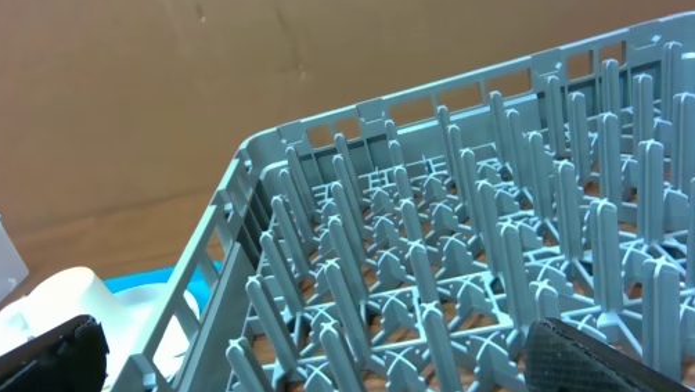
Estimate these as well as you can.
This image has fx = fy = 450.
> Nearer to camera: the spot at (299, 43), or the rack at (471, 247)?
the rack at (471, 247)
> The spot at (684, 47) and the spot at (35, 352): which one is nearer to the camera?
the spot at (35, 352)
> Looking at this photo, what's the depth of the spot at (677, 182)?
37.3 centimeters
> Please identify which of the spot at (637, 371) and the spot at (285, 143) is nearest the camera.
the spot at (637, 371)
